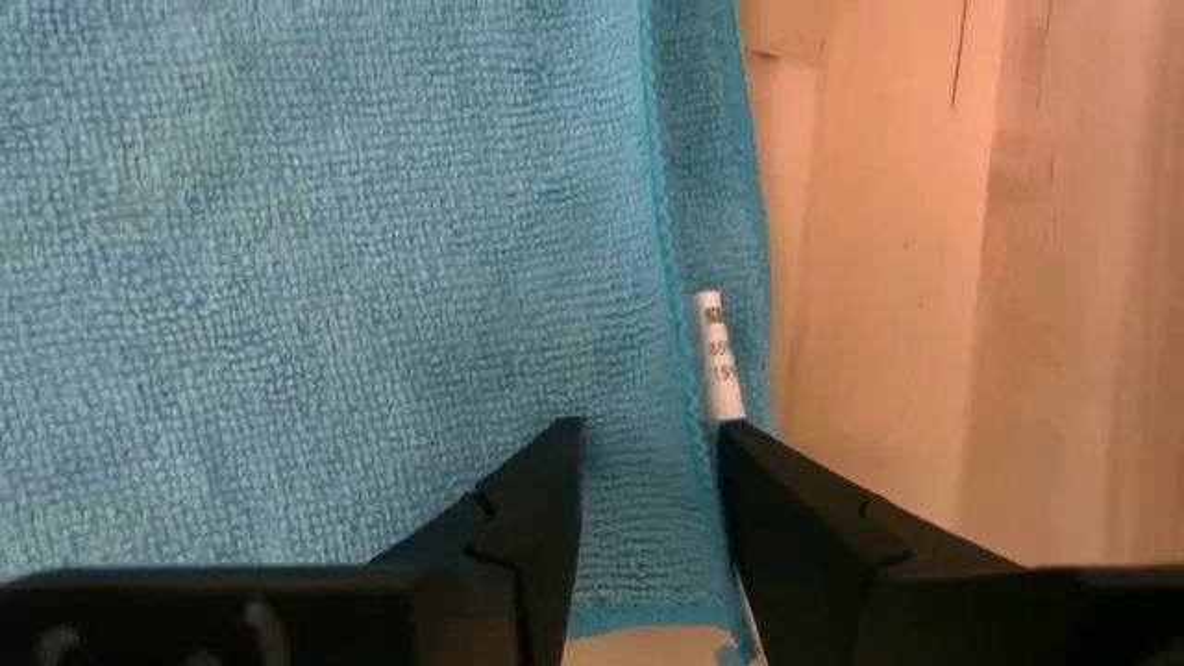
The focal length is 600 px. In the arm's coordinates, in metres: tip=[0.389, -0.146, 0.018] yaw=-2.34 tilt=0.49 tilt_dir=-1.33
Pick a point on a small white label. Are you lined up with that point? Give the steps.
Small white label: pixel (722, 380)
Going straight down, the gripper lands at: (646, 441)
Gap right in the image ≈ 0.014 m
Gap up in the image ≈ 0.011 m
Image right, in the arm's axes = (cos(yaw), sin(yaw)) = (cos(-2.34), sin(-2.34)) = (-0.696, -0.718)
Image up, in the arm's axes = (-sin(yaw), cos(yaw)) = (0.718, -0.696)
Move = gap right × image right + gap up × image up = 0.014 × (-0.696, -0.718) + 0.011 × (0.718, -0.696) = (-0.002, -0.018) m
New position = tip + move = (0.389, -0.146) + (-0.002, -0.018) = (0.387, -0.164) m
Length of the move = √((-0.002)² + (-0.018)²) = 0.018 m
Lined up (within 0.02 m)? 0.018 < 0.02, so yes
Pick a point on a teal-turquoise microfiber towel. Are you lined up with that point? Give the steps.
Teal-turquoise microfiber towel: pixel (376, 213)
Going straight down, the gripper lands at: (646, 441)
Gap right in the image ≈ -0.048 m
Gap up in the image ≈ 0.041 m
Image right, in the arm's axes = (cos(yaw), sin(yaw)) = (cos(-2.34), sin(-2.34)) = (-0.696, -0.718)
Image up, in the arm's axes = (-sin(yaw), cos(yaw)) = (0.718, -0.696)
Move = gap right × image right + gap up × image up = -0.048 × (-0.696, -0.718) + 0.041 × (0.718, -0.696) = (0.063, 0.006) m
New position = tip + move = (0.389, -0.146) + (0.063, 0.006) = (0.452, -0.140) m
Length of the move = √(0.063² + 0.006²) = 0.063 m
Lined up (within 0.02 m)? 0.063 ≥ 0.02, so no
